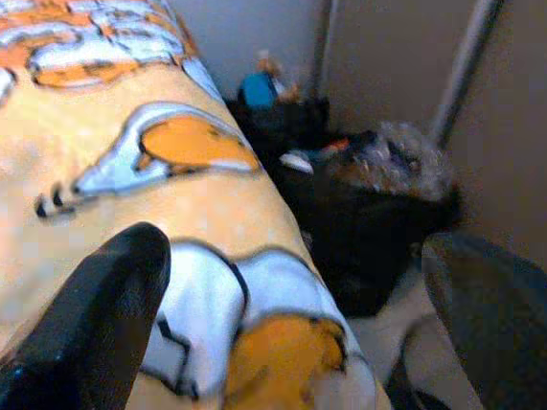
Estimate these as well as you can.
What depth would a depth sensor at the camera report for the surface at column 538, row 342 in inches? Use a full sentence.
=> The surface at column 538, row 342 appears at a camera distance of 2.6 inches.
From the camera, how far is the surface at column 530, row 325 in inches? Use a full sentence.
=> The range from the camera to the surface at column 530, row 325 is 2.7 inches.
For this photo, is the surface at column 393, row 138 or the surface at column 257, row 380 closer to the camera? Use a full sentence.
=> Of the two, the surface at column 393, row 138 and the surface at column 257, row 380, the one nearest the camera is the surface at column 257, row 380.
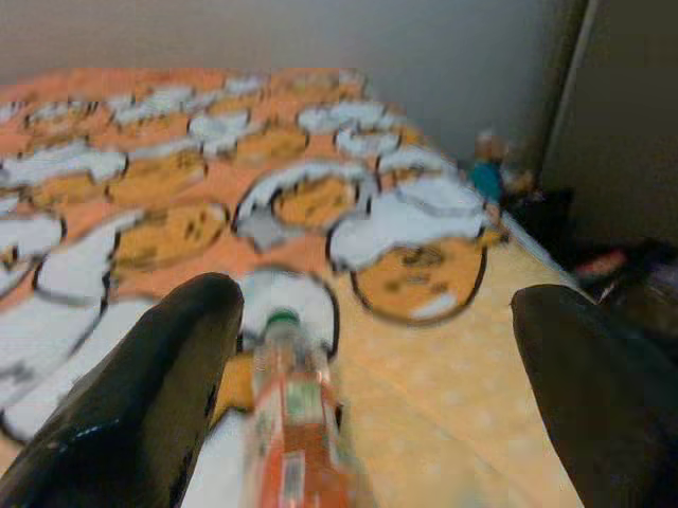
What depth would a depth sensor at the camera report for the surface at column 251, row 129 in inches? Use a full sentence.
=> The surface at column 251, row 129 appears at a camera distance of 29.2 inches.
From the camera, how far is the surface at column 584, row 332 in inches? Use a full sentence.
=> The range from the camera to the surface at column 584, row 332 is 3.1 inches.
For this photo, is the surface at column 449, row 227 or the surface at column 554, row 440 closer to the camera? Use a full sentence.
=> Of the two, the surface at column 449, row 227 and the surface at column 554, row 440, the one nearest the camera is the surface at column 554, row 440.
